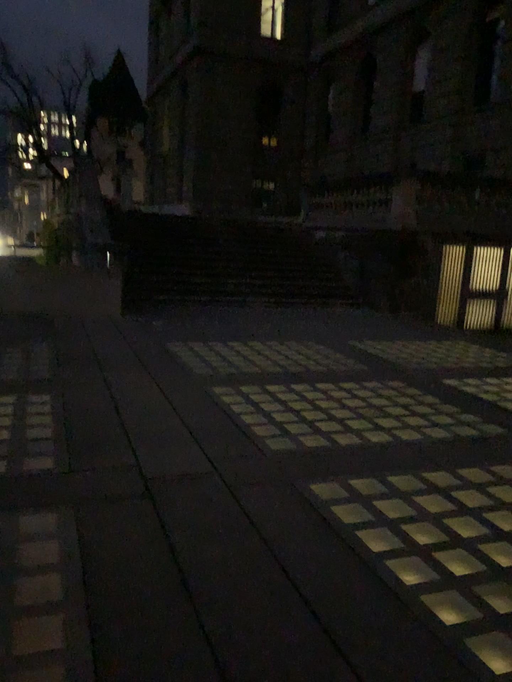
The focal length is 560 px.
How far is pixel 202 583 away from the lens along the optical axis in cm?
233

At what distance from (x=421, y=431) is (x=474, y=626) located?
7.22 ft

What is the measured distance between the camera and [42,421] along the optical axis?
4.08 meters

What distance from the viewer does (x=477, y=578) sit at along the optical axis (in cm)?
248

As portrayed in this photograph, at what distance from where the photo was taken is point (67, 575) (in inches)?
91.3

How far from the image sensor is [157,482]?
10.6 ft

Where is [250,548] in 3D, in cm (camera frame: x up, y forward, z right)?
(-99, 261, -2)

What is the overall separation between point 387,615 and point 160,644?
2.90ft

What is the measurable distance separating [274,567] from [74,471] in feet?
4.67

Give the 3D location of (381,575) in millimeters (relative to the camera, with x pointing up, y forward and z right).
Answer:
(-1059, 2469, 553)

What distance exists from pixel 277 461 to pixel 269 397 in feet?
4.29

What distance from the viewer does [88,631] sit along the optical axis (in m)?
2.01

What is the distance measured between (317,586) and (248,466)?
4.05 feet

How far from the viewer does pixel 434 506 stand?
3.14 metres

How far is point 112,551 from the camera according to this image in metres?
2.51

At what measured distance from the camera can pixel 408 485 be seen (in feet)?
11.2

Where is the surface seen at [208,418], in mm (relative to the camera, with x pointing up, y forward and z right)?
(-657, 4371, -364)
